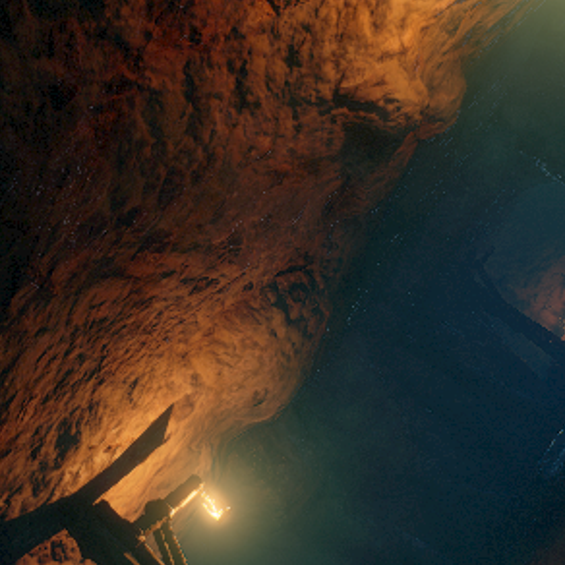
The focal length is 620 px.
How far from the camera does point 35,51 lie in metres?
3.53

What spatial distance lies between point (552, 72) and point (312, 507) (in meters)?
9.97

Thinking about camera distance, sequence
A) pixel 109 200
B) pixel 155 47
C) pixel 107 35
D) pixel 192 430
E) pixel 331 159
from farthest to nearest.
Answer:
1. pixel 192 430
2. pixel 331 159
3. pixel 109 200
4. pixel 155 47
5. pixel 107 35

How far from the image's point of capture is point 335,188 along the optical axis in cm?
803

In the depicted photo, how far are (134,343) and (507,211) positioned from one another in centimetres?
1548

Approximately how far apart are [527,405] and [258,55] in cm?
1264

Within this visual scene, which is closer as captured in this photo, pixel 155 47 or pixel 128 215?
pixel 155 47

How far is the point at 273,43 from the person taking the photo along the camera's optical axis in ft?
17.8

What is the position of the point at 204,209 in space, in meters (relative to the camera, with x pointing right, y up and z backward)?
(-0.82, 0.76, -6.40)

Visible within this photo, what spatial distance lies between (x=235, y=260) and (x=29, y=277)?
3159mm

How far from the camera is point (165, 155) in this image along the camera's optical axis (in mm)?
5349

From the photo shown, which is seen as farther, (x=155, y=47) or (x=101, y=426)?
(x=101, y=426)

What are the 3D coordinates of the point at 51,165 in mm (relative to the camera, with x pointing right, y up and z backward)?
(-1551, 783, -4092)

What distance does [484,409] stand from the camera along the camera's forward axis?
594 inches

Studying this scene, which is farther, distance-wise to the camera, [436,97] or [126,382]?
[436,97]

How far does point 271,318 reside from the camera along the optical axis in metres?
9.16

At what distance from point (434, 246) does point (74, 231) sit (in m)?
11.3

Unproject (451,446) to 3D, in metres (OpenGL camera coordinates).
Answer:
(4.17, -4.05, -15.49)

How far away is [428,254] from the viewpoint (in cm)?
1497

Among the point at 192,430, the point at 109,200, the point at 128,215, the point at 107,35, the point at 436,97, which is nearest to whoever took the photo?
the point at 107,35

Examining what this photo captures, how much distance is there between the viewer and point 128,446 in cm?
765

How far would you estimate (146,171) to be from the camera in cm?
530

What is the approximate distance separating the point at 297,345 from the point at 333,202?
2.78 meters
